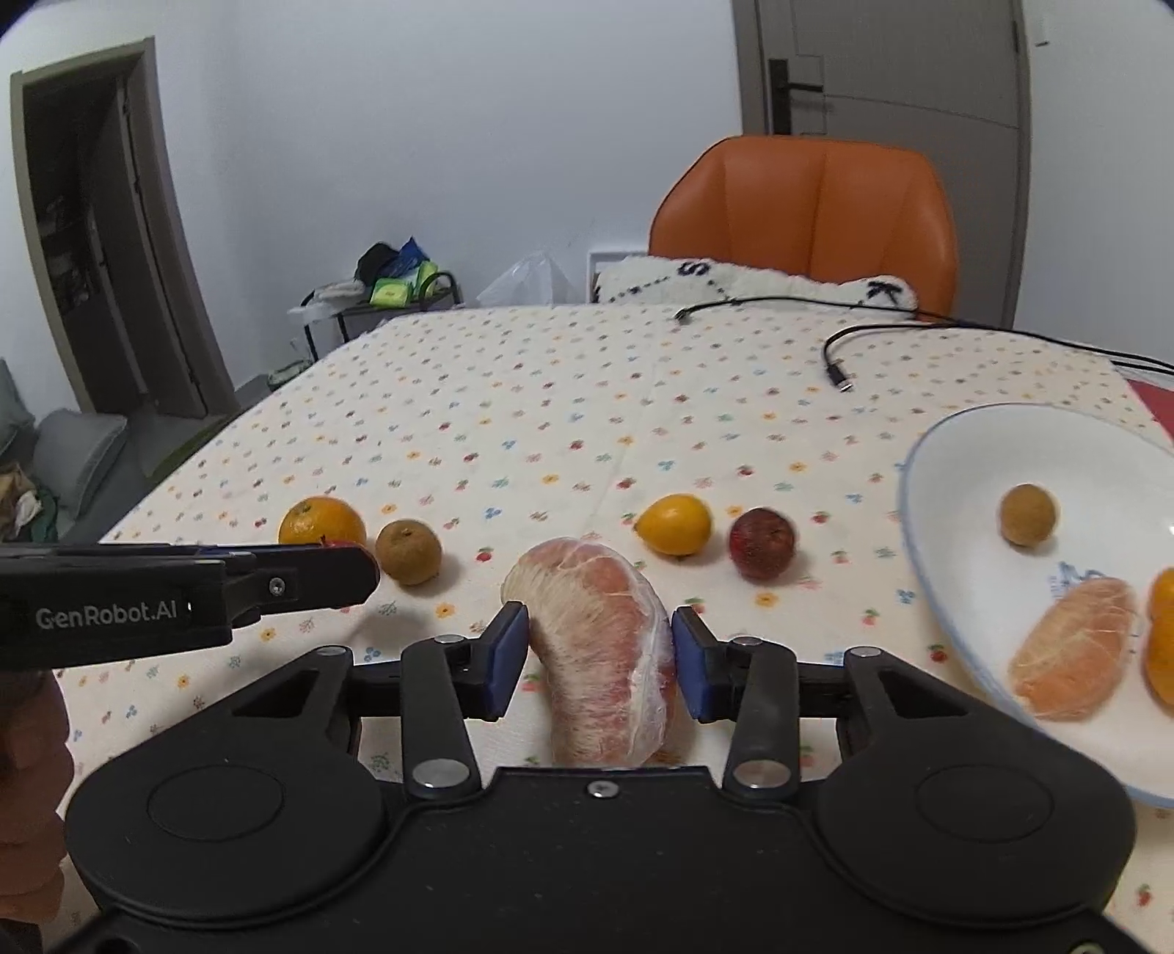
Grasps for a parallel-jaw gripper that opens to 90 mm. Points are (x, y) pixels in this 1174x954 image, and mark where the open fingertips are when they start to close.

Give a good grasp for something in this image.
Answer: [[617, 569], [735, 517]]

